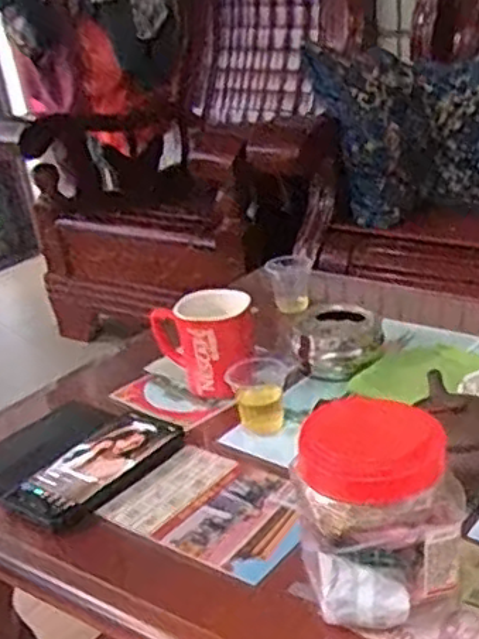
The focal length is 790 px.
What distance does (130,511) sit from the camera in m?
0.685

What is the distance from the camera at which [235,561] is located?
60.4cm

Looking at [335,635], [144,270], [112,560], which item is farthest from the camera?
[144,270]

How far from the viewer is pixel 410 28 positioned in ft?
7.310

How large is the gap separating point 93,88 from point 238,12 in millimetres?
510

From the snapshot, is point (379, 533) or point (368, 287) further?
point (368, 287)

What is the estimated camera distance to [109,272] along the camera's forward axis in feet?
7.263

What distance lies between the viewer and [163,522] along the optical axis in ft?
2.199

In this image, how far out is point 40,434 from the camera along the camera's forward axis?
33.17 inches

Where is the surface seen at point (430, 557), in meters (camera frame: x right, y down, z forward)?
(0.124, 0.155, 0.491)

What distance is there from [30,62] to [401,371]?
2155mm

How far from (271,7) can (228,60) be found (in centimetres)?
19.5

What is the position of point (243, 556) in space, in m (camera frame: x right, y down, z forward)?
(0.002, 0.188, 0.611)

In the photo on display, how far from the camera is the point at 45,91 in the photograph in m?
2.682

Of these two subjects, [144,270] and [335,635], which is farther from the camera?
[144,270]

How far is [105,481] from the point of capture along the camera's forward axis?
714mm

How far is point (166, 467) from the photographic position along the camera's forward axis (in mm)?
736

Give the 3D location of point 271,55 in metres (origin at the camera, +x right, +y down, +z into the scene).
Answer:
(0.106, -0.776, 2.509)

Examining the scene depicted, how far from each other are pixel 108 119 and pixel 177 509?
2077 millimetres

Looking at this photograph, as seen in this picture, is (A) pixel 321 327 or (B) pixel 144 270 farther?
(B) pixel 144 270

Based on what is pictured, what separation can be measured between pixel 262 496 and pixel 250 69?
6.760ft

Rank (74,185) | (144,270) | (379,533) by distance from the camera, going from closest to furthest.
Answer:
(379,533) < (144,270) < (74,185)

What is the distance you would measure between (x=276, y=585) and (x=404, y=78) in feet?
5.389
